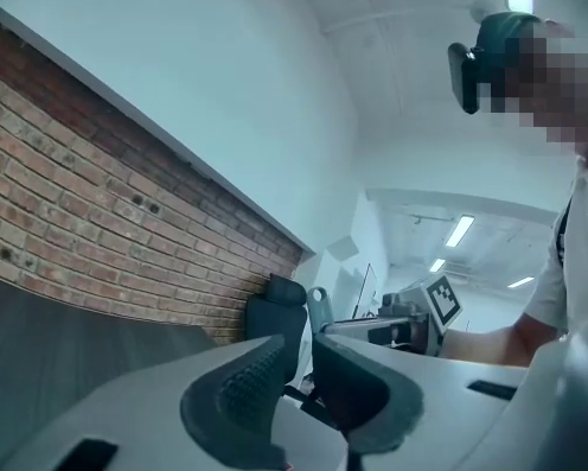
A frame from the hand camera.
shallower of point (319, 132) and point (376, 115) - Point (319, 132).
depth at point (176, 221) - 64.6 cm.
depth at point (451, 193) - 110.2 cm.
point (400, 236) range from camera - 386.8 cm.
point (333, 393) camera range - 7.9 cm.
